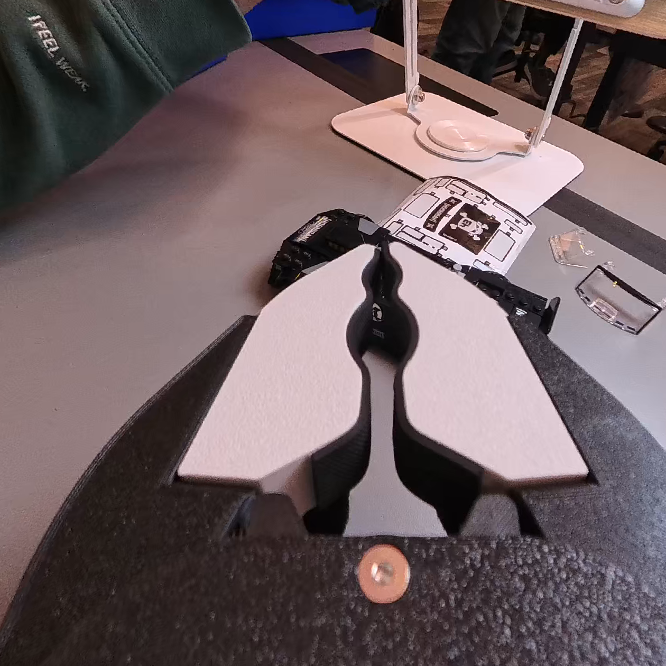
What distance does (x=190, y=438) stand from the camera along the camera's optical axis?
7.6 centimetres

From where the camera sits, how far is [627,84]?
1.707 m

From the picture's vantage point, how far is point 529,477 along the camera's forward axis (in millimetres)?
64

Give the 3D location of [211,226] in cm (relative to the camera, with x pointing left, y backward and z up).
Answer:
(8.2, -30.4, 7.8)

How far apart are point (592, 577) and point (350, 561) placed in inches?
1.11

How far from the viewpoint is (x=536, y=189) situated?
0.349 meters

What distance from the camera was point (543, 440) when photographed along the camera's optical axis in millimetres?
68

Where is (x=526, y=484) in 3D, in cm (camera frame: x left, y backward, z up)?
(-2.9, -6.4, -2.2)

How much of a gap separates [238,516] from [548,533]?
0.042 m

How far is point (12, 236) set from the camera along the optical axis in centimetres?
29.0

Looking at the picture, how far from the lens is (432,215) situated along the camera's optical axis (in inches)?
11.93

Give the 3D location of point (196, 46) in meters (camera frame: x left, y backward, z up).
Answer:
(0.074, -0.227, 0.161)

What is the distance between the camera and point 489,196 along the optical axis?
0.324 metres

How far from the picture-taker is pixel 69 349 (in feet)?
0.782
